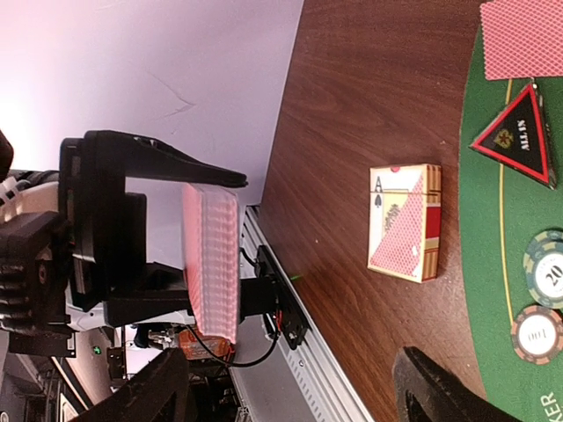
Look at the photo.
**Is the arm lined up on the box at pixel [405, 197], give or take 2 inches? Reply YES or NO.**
NO

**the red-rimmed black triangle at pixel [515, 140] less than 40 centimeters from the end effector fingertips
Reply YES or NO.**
YES

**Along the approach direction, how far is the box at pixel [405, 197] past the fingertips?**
14.6 centimeters

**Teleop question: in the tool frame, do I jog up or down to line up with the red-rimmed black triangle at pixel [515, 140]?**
up

